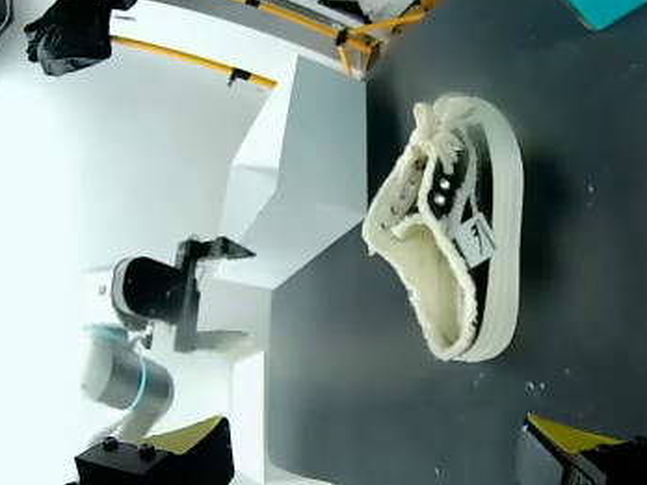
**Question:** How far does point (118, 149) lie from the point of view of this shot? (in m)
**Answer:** About 1.65 m.

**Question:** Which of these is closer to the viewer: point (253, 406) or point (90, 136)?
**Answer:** Point (253, 406).

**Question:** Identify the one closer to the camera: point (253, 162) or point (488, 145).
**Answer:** Point (488, 145).

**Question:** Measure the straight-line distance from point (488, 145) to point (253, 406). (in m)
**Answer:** About 1.23 m.

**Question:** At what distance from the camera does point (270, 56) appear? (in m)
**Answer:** About 2.08 m.

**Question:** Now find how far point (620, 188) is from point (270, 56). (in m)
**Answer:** About 2.19 m.

